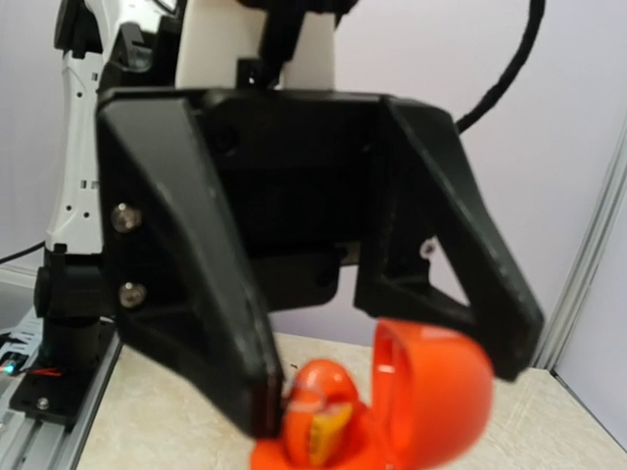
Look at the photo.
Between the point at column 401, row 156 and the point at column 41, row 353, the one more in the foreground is the point at column 401, row 156.
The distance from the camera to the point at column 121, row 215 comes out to 0.111 m.
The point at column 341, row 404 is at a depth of 0.081 m.
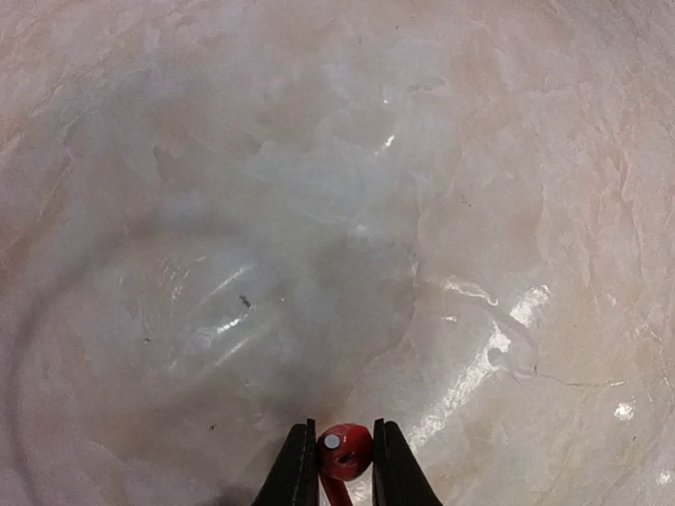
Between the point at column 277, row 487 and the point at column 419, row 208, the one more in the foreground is the point at column 277, row 487.
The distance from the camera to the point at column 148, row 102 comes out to 0.123 m.
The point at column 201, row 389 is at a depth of 0.113 m.
